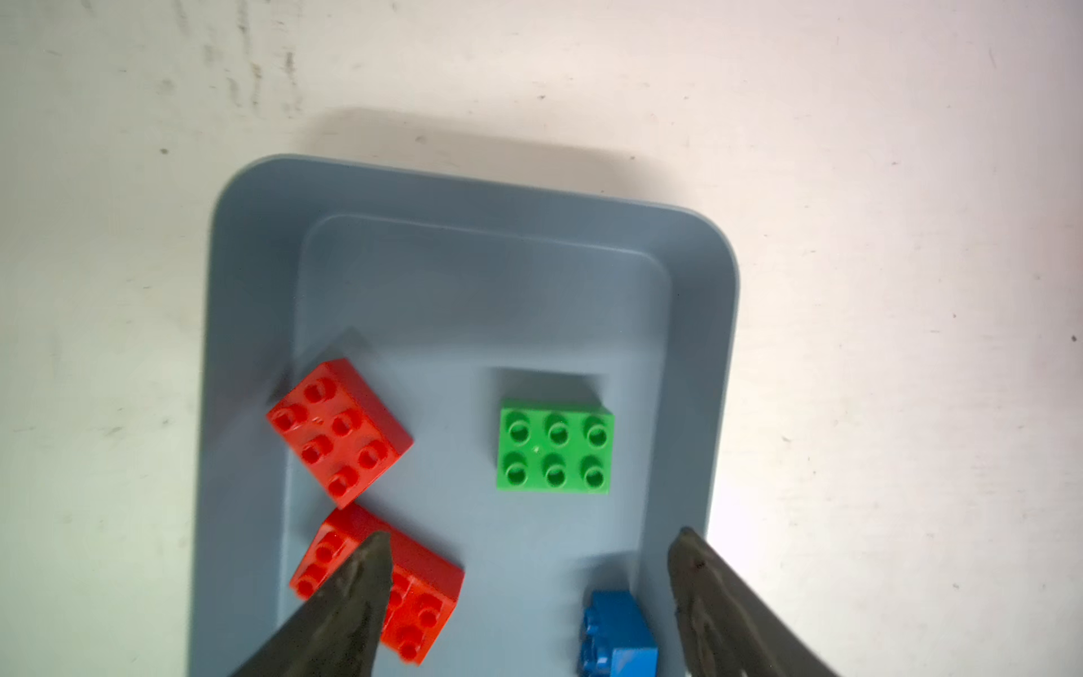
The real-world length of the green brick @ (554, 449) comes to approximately 4.8 centimeters.
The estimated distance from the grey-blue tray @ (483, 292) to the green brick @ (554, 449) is 7.2 centimeters.
